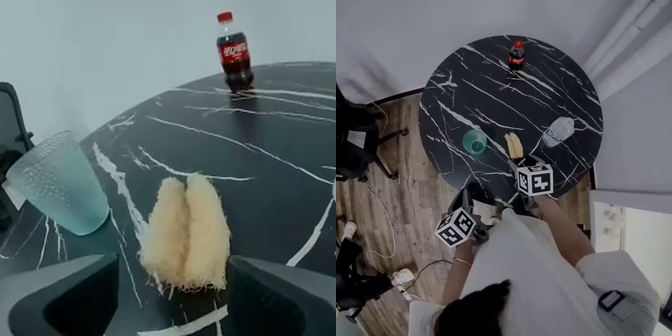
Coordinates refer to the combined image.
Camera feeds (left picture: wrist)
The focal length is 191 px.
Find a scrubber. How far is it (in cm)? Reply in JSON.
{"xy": [185, 230], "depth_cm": 13.0}
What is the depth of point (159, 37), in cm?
69.6
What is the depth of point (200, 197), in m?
0.14
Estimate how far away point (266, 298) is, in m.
0.07
